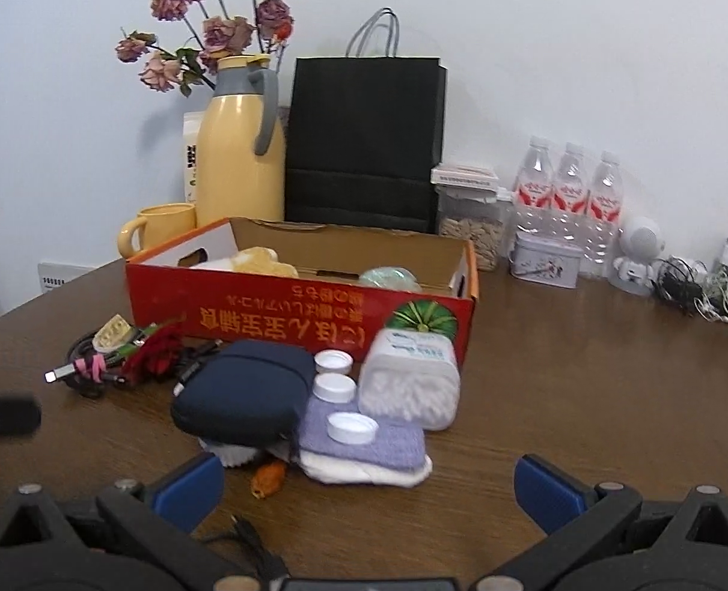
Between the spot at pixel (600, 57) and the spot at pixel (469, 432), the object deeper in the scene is the spot at pixel (600, 57).
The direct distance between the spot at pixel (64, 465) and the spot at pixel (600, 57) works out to 89.9 cm.
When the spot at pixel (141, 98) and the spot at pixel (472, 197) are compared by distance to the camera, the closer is the spot at pixel (472, 197).
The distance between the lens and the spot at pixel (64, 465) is 22.8 cm.
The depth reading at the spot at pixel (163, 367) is 32.1 cm.
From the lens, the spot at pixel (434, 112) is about 63.7 cm away.
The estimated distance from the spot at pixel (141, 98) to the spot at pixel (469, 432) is 103.5 cm.
